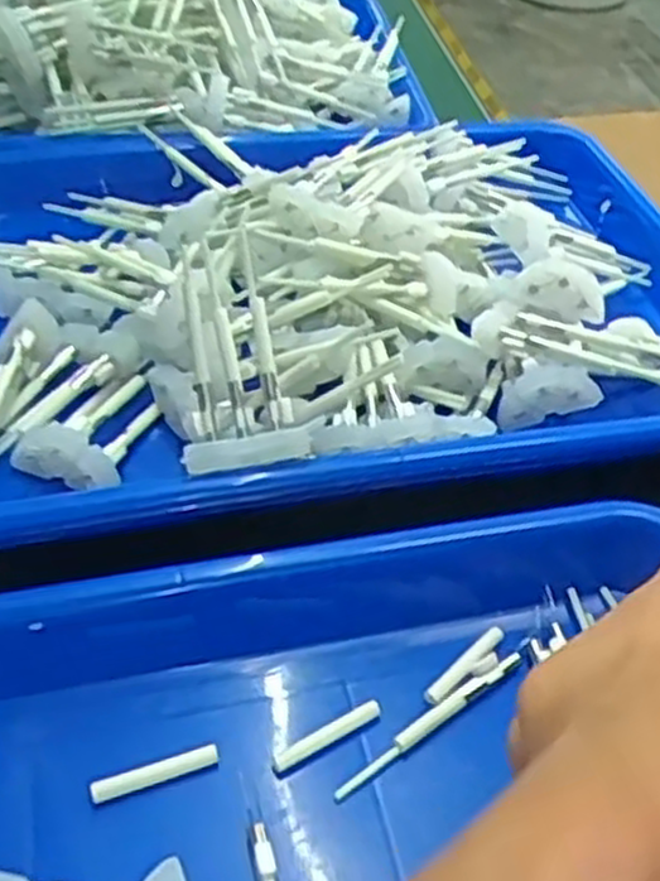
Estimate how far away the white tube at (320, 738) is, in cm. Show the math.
Edges: (272, 769), (379, 705)
Real size ≈ 3.5 cm
Size in the image = sqrt((379 - 272)^2 + (769 - 705)^2) = 125 px
Focal length ≈ 970 px
Depth = focal length * real size / size in the image = 970 * 3.5 / 125 = 27.2 cm
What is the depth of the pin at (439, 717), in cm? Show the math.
Edges: (334, 798), (519, 652)
Real size ≈ 6.7 cm
Size in the image = sqrt((519 - 334)^2 + (798 - 652)^2) = 236 px
Depth = focal length * real size / size in the image = 970 * 6.7 / 236 = 27.5 cm
